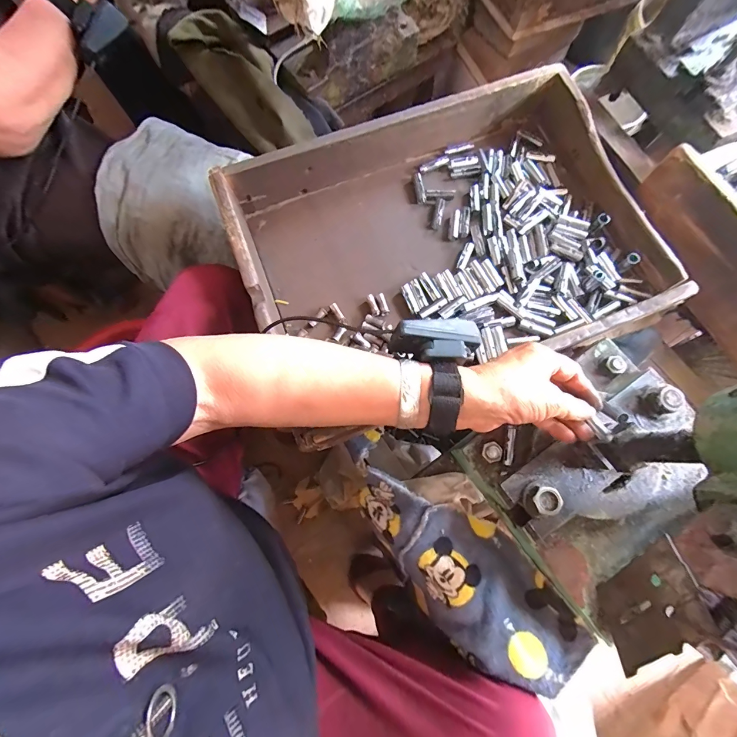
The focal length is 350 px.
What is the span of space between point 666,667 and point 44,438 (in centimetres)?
108.1

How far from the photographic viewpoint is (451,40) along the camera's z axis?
63.8cm

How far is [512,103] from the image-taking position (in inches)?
18.07

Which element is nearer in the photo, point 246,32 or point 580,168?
point 580,168

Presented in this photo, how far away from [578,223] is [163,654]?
55.3 centimetres

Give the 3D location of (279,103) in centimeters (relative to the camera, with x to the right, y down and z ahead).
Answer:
(-13.1, -38.9, 52.0)

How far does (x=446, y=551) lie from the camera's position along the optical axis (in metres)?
0.367

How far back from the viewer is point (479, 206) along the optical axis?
458 mm

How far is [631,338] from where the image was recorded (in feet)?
1.408

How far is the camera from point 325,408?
0.893ft

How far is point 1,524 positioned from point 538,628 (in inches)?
16.75

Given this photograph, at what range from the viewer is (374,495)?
40.1 cm

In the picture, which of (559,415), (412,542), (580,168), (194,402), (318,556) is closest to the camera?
(194,402)

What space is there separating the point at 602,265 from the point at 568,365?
0.177 meters

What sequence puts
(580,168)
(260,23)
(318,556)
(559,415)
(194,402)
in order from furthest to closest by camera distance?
(318,556), (260,23), (580,168), (559,415), (194,402)

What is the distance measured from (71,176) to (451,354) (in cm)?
51.7

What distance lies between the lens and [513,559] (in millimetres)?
386

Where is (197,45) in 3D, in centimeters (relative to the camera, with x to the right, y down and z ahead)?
(-26.2, -49.5, 54.2)

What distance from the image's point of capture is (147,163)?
1.503 feet

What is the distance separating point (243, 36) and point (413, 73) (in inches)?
11.37

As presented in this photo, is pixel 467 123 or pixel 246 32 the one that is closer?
pixel 467 123

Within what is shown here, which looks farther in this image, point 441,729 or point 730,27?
point 730,27

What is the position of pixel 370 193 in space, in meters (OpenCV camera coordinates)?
(0.003, -0.231, 0.469)
